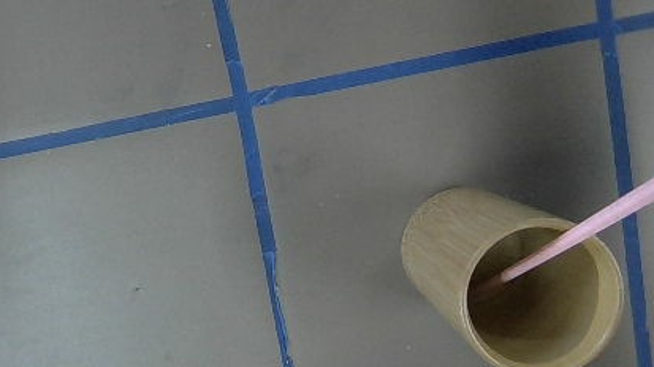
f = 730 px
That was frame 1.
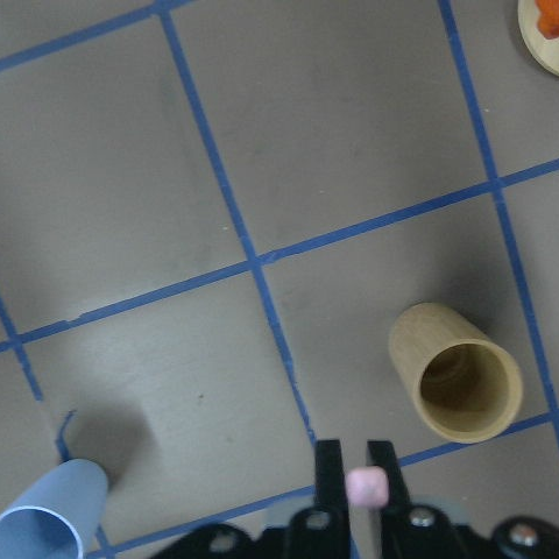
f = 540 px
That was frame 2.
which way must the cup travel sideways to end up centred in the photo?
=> left
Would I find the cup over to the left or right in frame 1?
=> right
